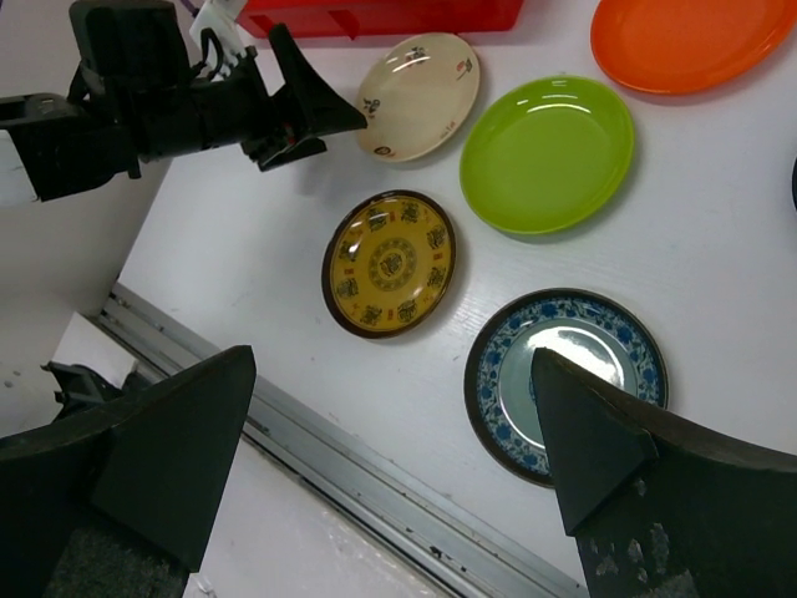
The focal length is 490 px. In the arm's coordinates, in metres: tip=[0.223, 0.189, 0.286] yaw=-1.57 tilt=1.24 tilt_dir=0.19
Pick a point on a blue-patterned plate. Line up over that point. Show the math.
Blue-patterned plate: pixel (585, 327)
Going straight down, the gripper lands at: (578, 417)
Offset right in the image ≈ 0.014 m
Offset up in the image ≈ 0.068 m
Image right, in the arm's axes = (cos(yaw), sin(yaw)) = (cos(-1.57), sin(-1.57)) = (0.001, -1.000)
Image up, in the arm's axes = (-sin(yaw), cos(yaw)) = (1.000, 0.001)
Move = offset right × image right + offset up × image up = 0.014 × (0.001, -1.000) + 0.068 × (1.000, 0.001) = (0.068, -0.014) m
New position = tip + move = (0.223, 0.189) + (0.068, -0.014) = (0.291, 0.175) m
Distance to move = √(0.068² + (-0.014)²) = 0.069 m
Lined up already (within 0.02 m)? 0.069 ≥ 0.02, so no
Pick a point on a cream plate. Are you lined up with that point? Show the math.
Cream plate: pixel (416, 96)
Going straight down, the gripper lands at: (578, 417)
Offset right in the image ≈ -0.130 m
Offset up in the image ≈ 0.339 m
Image right, in the arm's axes = (cos(yaw), sin(yaw)) = (cos(-1.57), sin(-1.57)) = (0.001, -1.000)
Image up, in the arm's axes = (-sin(yaw), cos(yaw)) = (1.000, 0.001)
Move = offset right × image right + offset up × image up = -0.130 × (0.001, -1.000) + 0.339 × (1.000, 0.001) = (0.339, 0.130) m
New position = tip + move = (0.223, 0.189) + (0.339, 0.130) = (0.562, 0.319) m
Distance to move = √(0.339² + 0.130²) = 0.363 m
Lined up (within 0.02 m)? 0.363 ≥ 0.02, so no
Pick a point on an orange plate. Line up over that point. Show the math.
Orange plate: pixel (674, 46)
Going straight down, the gripper lands at: (578, 417)
Offset right in the image ≈ 0.111 m
Offset up in the image ≈ 0.290 m
Image right, in the arm's axes = (cos(yaw), sin(yaw)) = (cos(-1.57), sin(-1.57)) = (0.001, -1.000)
Image up, in the arm's axes = (-sin(yaw), cos(yaw)) = (1.000, 0.001)
Move = offset right × image right + offset up × image up = 0.111 × (0.001, -1.000) + 0.290 × (1.000, 0.001) = (0.290, -0.111) m
New position = tip + move = (0.223, 0.189) + (0.290, -0.111) = (0.513, 0.078) m
Distance to move = √(0.290² + (-0.111)²) = 0.311 m
Lined up already (within 0.02 m)? 0.311 ≥ 0.02, so no
